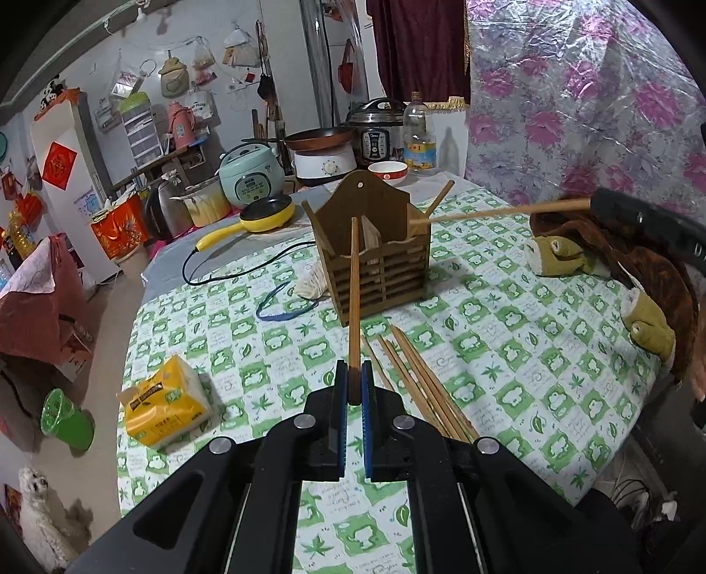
What is the distance between the camera and the pressure cooker at column 375, row 128 (m)?
=> 0.816 m.
Any idea how far the pressure cooker at column 375, row 128 is from pixel column 378, row 445 (m)?
=> 0.990 m.
In this picture, how far from the camera is the green-checked tablecloth at column 507, row 318 (m)?
=> 0.360 m.
Which one is closer up, pixel column 305, row 73 or the oil bottle at column 419, row 141?
=> The oil bottle at column 419, row 141.
Less than 1 m between the lens and the mint rice cooker at column 251, row 176? Return a boolean.
=> True
Distance from camera to pixel column 268, row 136: does it exceed 3 m? Return a boolean.
=> False
Can you tell how far pixel column 378, row 445 is from the camera (m)?
=> 0.069 m.
ok so pixel column 572, row 267 and pixel column 376, row 523, which one is further away from the camera in this shot
=> Pixel column 572, row 267.
